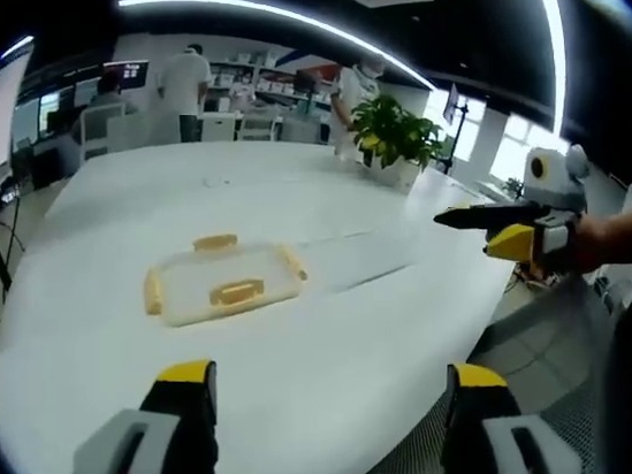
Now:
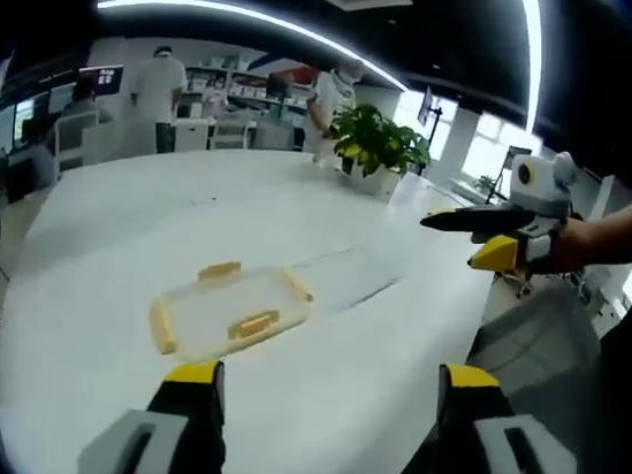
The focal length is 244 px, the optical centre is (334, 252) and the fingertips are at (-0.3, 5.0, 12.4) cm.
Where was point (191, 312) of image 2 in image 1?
[182, 279]
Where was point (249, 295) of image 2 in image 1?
[242, 267]
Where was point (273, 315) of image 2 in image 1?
[257, 285]
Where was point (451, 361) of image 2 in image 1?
[458, 357]
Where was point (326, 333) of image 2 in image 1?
[316, 310]
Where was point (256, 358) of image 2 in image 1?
[237, 326]
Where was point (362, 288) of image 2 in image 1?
[365, 271]
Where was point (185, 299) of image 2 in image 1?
[179, 267]
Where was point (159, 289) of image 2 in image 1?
[156, 257]
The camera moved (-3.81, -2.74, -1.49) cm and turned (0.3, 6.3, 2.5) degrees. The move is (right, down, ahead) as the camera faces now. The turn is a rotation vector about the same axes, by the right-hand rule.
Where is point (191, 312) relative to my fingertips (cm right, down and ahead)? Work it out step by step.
Match in image 1: (182, 279)
Lens distortion: large, but it has little effect on this depth
With the camera's turn undone = (182, 279) rotated by (-0.3, -6.3, -2.5) degrees = (143, 290)
Disparity in x = 143 - 191 = -48 px
Pixels from centre = 143 - 334 = -191 px
Depth = (focal length · move right - pixels from centre · move ahead) / disparity = (244 · (-3.81) - (-191) · (-1.49)) / (-48) = (-929.64 - 284.59) / (-48) = -1214.23 / (-48) = 25.3 cm
Right of the camera ≈ -17.4 cm
Down from the camera ≈ 7.3 cm
From the fingertips = (right, down, depth) - fingertips = (-17.4, 7.3, 25.3) - (-0.3, 5.0, 12.4) = (-17.1, 2.3, 12.9) cm
Is that point where the fingertips would close? no
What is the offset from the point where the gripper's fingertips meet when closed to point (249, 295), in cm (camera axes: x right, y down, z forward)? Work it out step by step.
Match in image 1: (242, 267)
Lens distortion: small
With the camera's turn undone = (242, 267) rotated by (-0.3, -6.3, -2.5) degrees = (211, 274)
Disparity in x = 211 - 249 = -38 px
Pixels from centre = 211 - 334 = -123 px
Depth = (focal length · move right - pixels from centre · move ahead) / disparity = (244 · (-3.81) - (-123) · (-1.49)) / (-38) = (-929.64 - 183.27) / (-38) = -1112.91 / (-38) = 29.3 cm
Right of the camera ≈ -10.8 cm
Down from the camera ≈ 5.4 cm
From the fingertips = (right, down, depth) - fingertips = (-10.8, 5.4, 29.3) - (-0.3, 5.0, 12.4) = (-10.5, 0.4, 16.9) cm
Is that point where the fingertips would close? no
